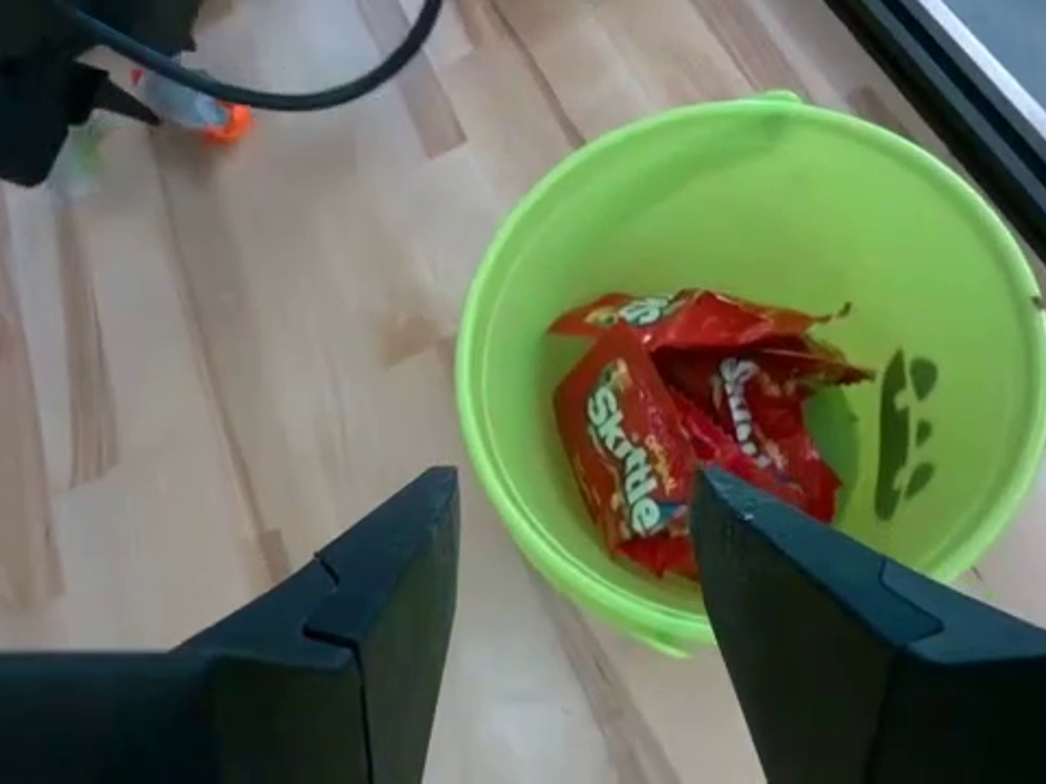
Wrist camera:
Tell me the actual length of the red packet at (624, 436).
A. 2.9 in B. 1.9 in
A
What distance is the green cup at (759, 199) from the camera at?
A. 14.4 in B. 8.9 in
B
